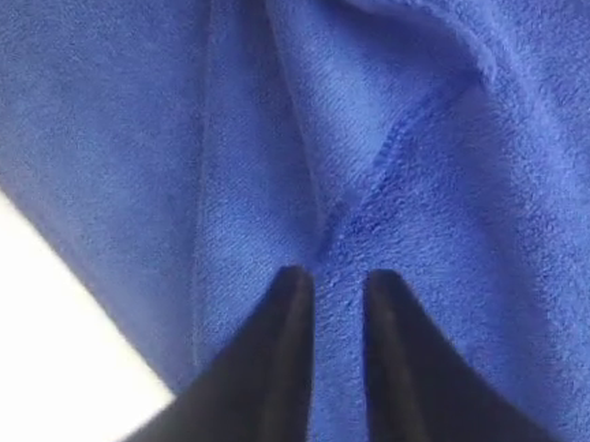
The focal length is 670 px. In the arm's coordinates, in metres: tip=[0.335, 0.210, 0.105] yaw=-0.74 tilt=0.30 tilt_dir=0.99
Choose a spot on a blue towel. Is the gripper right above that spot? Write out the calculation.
Blue towel: pixel (469, 67)
Where the gripper would land: (342, 227)
Error right in the picture ≈ 0.036 m
Error up in the picture ≈ 0.050 m
Picture right, in the arm's axes = (cos(yaw), sin(yaw)) = (cos(-0.74), sin(-0.74)) = (0.738, -0.674)
Picture up, in the arm's axes = (-sin(yaw), cos(yaw)) = (0.674, 0.738)
Move = error right · picture right + error up · picture up = 0.036 · (0.738, -0.674) + 0.050 · (0.674, 0.738) = (0.060, 0.013) m
New position = tip + move = (0.335, 0.210) + (0.060, 0.013) = (0.395, 0.223) m
Distance to move = √(0.060² + 0.013²) = 0.061 m
Lined up (within 0.02 m)? 0.061 ≥ 0.02, so no
